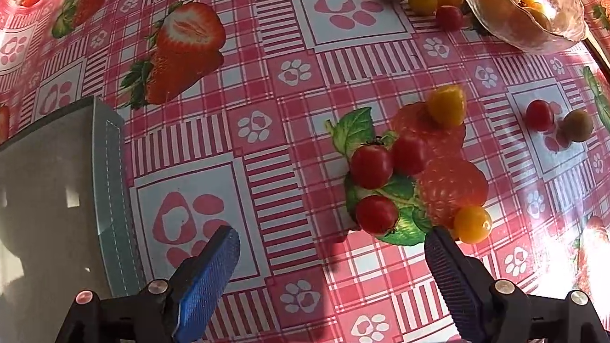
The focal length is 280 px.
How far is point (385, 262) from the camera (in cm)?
13.9
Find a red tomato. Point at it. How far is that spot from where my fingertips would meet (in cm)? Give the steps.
Where the fingertips would meet: pixel (331, 226), depth ≈ 13.1 cm
Red tomato: pixel (371, 163), depth ≈ 13.6 cm
Forward = object depth − fingertip depth = 13.6 − 13.1 = 0.5 cm
Right of the fingertips ≈ 1.9 cm
Down from the fingertips ≈ -2.9 cm
Total distance = √(forward² + right² + down²) = √(0.5² + 1.9² + (-2.9)²) = 3.5 cm
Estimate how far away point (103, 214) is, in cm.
10.6
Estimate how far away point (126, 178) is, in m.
0.14
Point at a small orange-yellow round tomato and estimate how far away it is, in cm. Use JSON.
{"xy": [473, 223], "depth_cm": 13.2}
